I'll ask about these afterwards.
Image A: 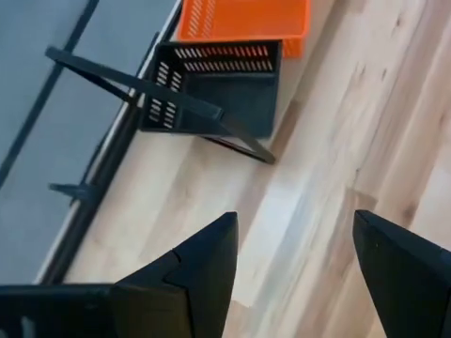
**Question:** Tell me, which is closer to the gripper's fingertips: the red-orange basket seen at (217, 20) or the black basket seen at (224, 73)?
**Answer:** the black basket

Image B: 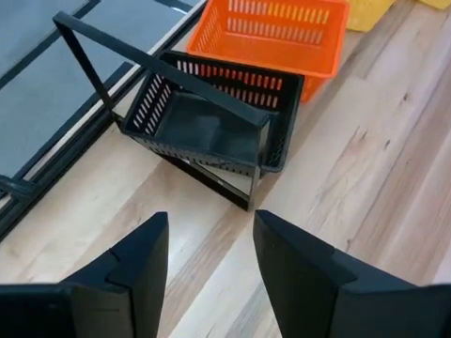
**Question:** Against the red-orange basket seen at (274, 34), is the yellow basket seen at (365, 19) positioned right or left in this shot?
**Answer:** right

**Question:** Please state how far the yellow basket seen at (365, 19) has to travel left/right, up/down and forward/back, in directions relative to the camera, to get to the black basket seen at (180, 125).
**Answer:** left by 9.3 inches, down by 5.6 inches and back by 1.3 inches

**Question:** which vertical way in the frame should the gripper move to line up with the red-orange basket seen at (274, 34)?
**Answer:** up

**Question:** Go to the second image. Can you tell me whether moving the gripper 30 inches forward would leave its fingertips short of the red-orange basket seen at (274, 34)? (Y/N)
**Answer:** N

